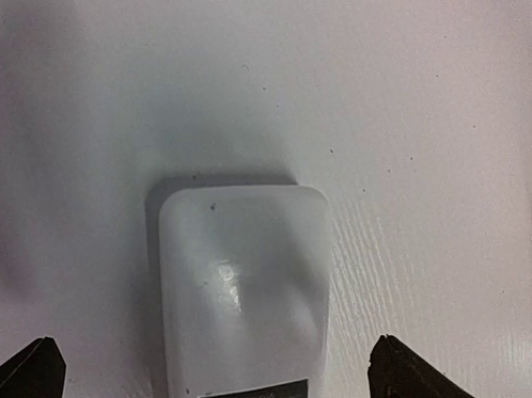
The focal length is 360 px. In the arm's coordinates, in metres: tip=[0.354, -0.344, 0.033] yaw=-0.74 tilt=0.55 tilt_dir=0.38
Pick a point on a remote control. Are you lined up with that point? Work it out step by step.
Remote control: at (241, 291)
Where the gripper would land: (207, 354)
Offset right in the picture ≈ 0.011 m
Offset up in the picture ≈ 0.019 m
Picture right, in the arm's axes = (cos(yaw), sin(yaw)) = (cos(-0.74), sin(-0.74)) = (0.738, -0.674)
Picture up, in the arm's axes = (-sin(yaw), cos(yaw)) = (0.674, 0.738)
Move = offset right × picture right + offset up × picture up = 0.011 × (0.738, -0.674) + 0.019 × (0.674, 0.738) = (0.021, 0.007) m
Goal = tip + move = (0.354, -0.344) + (0.021, 0.007) = (0.375, -0.337) m
Length of the move = √(0.021² + 0.007²) = 0.022 m
Lined up (within 0.02 m)? 0.022 ≥ 0.02, so no
